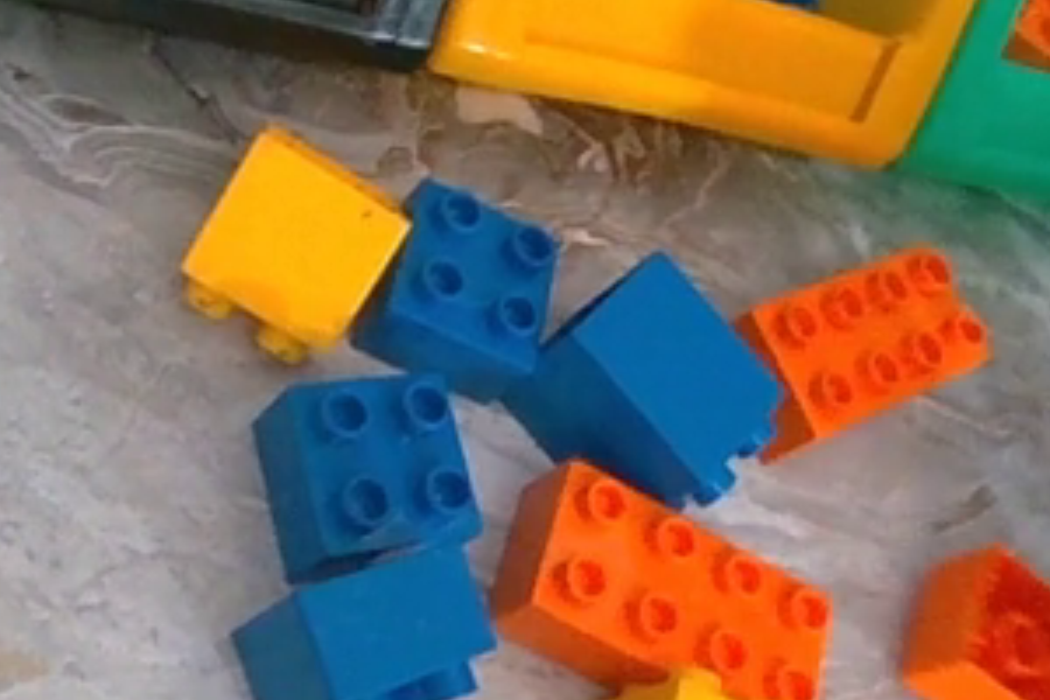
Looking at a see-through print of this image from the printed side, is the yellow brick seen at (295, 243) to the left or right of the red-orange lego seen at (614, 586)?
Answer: left
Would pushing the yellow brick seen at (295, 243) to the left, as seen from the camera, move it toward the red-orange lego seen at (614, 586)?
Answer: no
